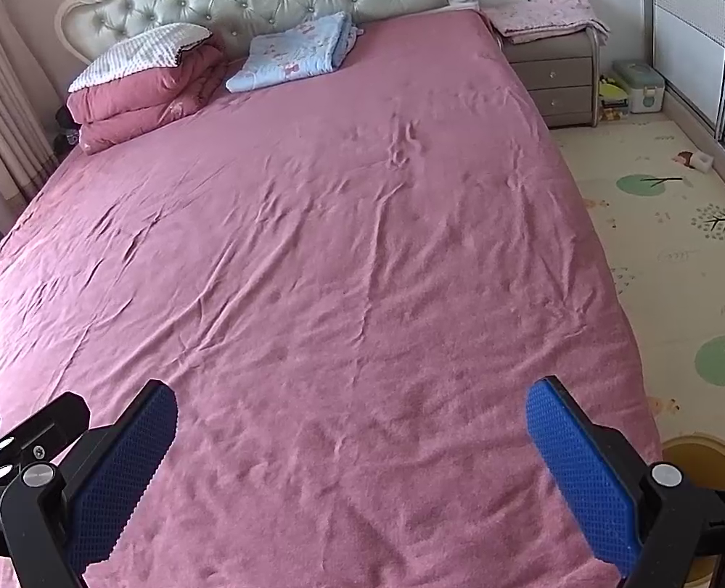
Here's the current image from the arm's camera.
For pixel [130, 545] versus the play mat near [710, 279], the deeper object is the play mat near [710, 279].
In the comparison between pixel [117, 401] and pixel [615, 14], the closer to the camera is pixel [117, 401].
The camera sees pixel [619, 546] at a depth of 7.1 centimeters.
